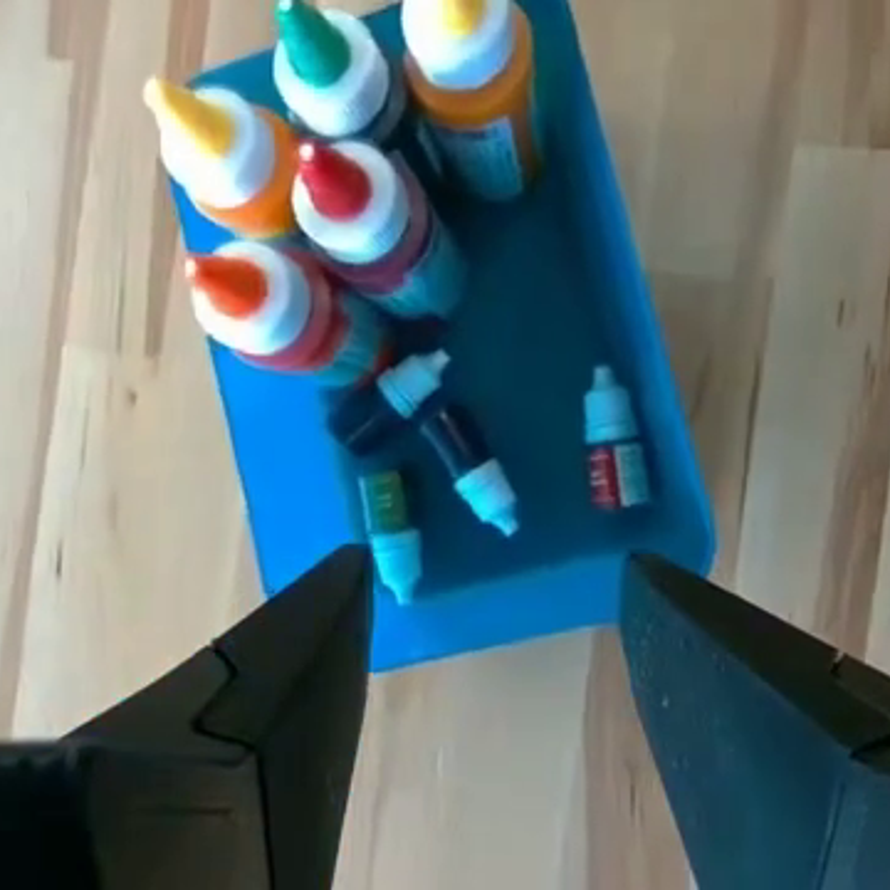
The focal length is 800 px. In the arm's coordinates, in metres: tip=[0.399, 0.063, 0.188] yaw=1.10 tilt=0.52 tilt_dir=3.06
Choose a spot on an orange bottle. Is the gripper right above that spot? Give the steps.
Orange bottle: pixel (490, 40)
Going straight down, the gripper lands at: (575, 571)
Offset right in the image ≈ -0.013 m
Offset up in the image ≈ 0.130 m
Image right, in the arm's axes = (cos(yaw), sin(yaw)) = (cos(1.10), sin(1.10)) = (0.454, 0.891)
Image up, in the arm's axes = (-sin(yaw), cos(yaw)) = (-0.891, 0.454)
Move = offset right × image right + offset up × image up = -0.013 × (0.454, 0.891) + 0.130 × (-0.891, 0.454) = (-0.122, 0.047) m
New position = tip + move = (0.399, 0.063) + (-0.122, 0.047) = (0.277, 0.110) m
Length of the move = √((-0.122)² + 0.047²) = 0.131 m
Lined up (within 0.02 m)? 0.131 ≥ 0.02, so no
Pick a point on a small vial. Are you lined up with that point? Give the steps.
Small vial: pixel (616, 461)
Going straight down, the gripper lands at: (575, 571)
Offset right in the image ≈ 0.014 m
Offset up in the image ≈ 0.036 m
Image right, in the arm's axes = (cos(yaw), sin(yaw)) = (cos(1.10), sin(1.10)) = (0.454, 0.891)
Image up, in the arm's axes = (-sin(yaw), cos(yaw)) = (-0.891, 0.454)
Move = offset right × image right + offset up × image up = 0.014 × (0.454, 0.891) + 0.036 × (-0.891, 0.454) = (-0.026, 0.029) m
New position = tip + move = (0.399, 0.063) + (-0.026, 0.029) = (0.373, 0.092) m
Length of the move = √((-0.026)² + 0.029²) = 0.039 m
Lined up (within 0.02 m)? 0.039 ≥ 0.02, so no
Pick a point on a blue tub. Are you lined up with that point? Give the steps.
Blue tub: pixel (517, 589)
Going straight down, the gripper lands at: (575, 571)
Offset right in the image ≈ -0.020 m
Offset up in the image ≈ -0.006 m
Image right, in the arm's axes = (cos(yaw), sin(yaw)) = (cos(1.10), sin(1.10)) = (0.454, 0.891)
Image up, in the arm's axes = (-sin(yaw), cos(yaw)) = (-0.891, 0.454)
Move = offset right × image right + offset up × image up = -0.020 × (0.454, 0.891) + (-0.006) × (-0.891, 0.454) = (-0.004, -0.021) m
New position = tip + move = (0.399, 0.063) + (-0.004, -0.021) = (0.395, 0.042) m
Length of the move = √((-0.004)² + (-0.021)²) = 0.021 m
Lined up (within 0.02 m)? 0.021 ≥ 0.02, so no
